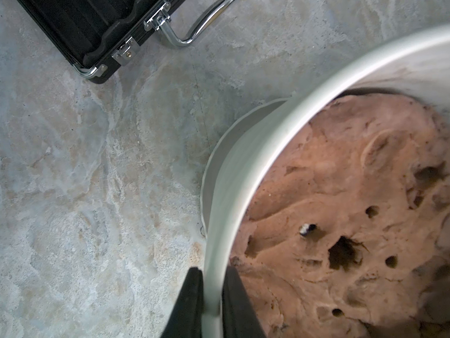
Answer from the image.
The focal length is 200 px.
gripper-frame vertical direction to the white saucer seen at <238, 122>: Up.
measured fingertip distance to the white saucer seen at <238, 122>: 17.2 cm.
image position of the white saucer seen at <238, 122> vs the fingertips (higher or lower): Higher.
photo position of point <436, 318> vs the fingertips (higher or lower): Lower.
